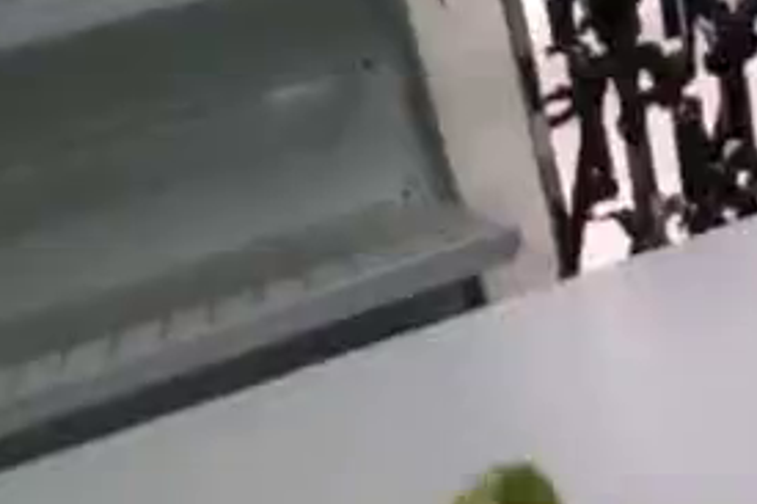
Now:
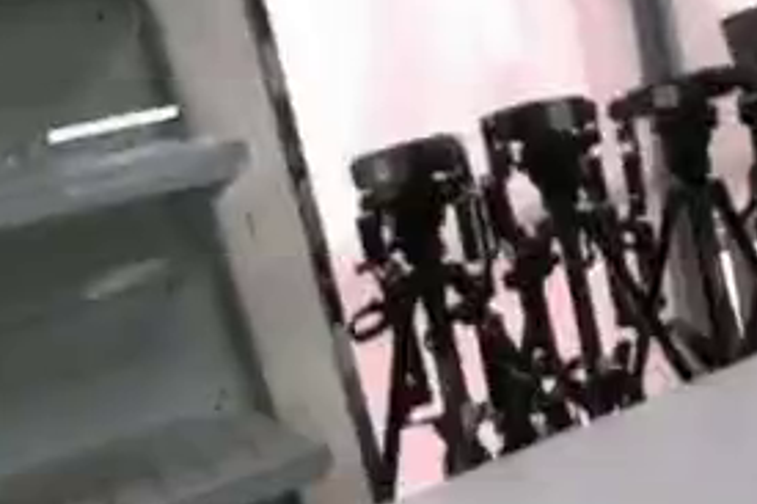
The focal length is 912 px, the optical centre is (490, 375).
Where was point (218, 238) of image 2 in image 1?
[407, 14]
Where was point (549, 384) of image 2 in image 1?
[743, 178]
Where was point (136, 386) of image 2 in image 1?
[326, 170]
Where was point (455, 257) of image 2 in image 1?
[652, 36]
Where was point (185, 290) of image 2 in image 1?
[376, 71]
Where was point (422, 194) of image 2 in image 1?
out of view
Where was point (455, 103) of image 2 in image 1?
out of view
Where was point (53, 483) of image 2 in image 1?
[254, 260]
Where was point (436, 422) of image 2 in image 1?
[621, 217]
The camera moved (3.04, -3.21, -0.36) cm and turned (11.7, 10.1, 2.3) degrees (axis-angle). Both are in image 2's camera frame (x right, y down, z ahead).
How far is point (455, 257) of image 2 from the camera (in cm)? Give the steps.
Same point in image 1: (652, 36)
Lens distortion: small
Without the rotation = (652, 36) rotated by (-11.7, -10.1, -2.3) degrees = (476, 236)
Shift in x = 476 - 455 = 21 px
Pixels from centre = 476 - 490 = -14 px
Depth = (focal length * move right - pixels from centre * move ahead) / shift = (912 * 3.04 - (-14) * (-0.36)) / 21 = (2772.48 - 5.04) / 21 = 2767.44 / 21 = 131.8 cm
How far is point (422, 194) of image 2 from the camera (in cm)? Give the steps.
Same point in image 1: out of view, so can't triangulate
Estimated depth: about 123.7 cm
